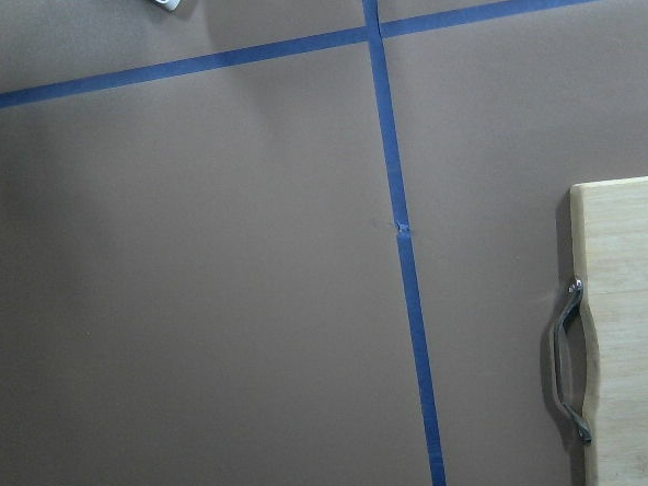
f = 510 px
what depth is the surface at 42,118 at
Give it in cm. 35.5
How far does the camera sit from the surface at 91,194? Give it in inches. 14.1
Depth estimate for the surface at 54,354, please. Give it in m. 0.370
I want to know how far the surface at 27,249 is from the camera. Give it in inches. 14.3
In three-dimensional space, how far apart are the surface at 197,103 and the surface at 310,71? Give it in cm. 8.0
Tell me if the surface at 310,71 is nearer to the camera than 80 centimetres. yes
